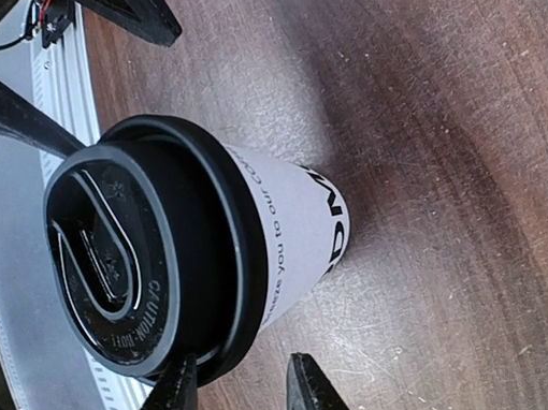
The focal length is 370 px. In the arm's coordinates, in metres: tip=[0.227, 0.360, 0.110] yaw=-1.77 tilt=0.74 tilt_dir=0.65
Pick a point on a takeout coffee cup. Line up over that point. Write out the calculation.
Takeout coffee cup: at (188, 238)
Spot straight below the gripper: (246, 372)
Offset right in the picture ≈ -0.004 m
Offset up in the picture ≈ 0.040 m
Picture right, in the arm's axes = (cos(yaw), sin(yaw)) = (cos(-1.77), sin(-1.77)) = (-0.198, -0.980)
Picture up, in the arm's axes = (-sin(yaw), cos(yaw)) = (0.980, -0.198)
Move = offset right × picture right + offset up × picture up = -0.004 × (-0.198, -0.980) + 0.040 × (0.980, -0.198) = (0.040, -0.004) m
Goal = tip + move = (0.227, 0.360) + (0.040, -0.004) = (0.267, 0.356) m
Distance to move = √(0.040² + (-0.004)²) = 0.040 m
Lined up already (within 0.02 m)? 0.040 ≥ 0.02, so no
